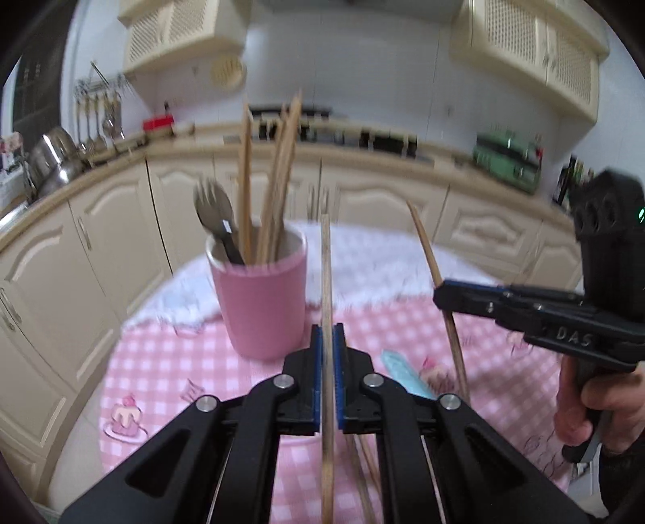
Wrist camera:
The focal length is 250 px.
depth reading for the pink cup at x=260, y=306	181mm
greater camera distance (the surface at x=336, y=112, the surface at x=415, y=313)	The surface at x=336, y=112
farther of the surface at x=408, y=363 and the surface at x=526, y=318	The surface at x=408, y=363
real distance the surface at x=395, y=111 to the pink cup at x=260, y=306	1250mm
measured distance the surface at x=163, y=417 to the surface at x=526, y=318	273mm
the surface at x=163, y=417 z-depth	156mm
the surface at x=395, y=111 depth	1028mm
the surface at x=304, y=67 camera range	971mm
